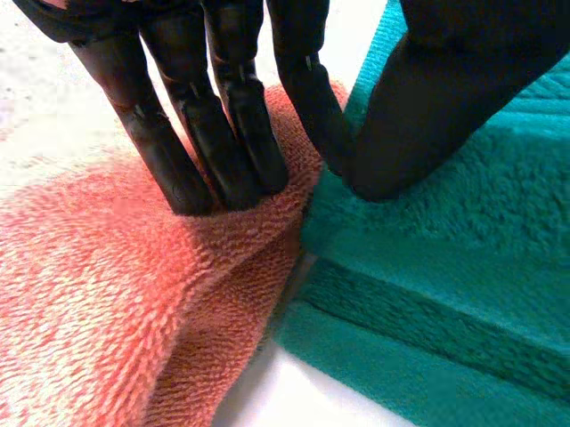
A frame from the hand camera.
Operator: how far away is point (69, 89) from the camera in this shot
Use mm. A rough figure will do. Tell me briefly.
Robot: Point (69, 89) sits about 428mm away.
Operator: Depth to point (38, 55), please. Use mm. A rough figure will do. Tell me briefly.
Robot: Somewhere near 409mm.
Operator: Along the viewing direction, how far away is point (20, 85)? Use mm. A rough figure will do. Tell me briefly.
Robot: Roughly 408mm.
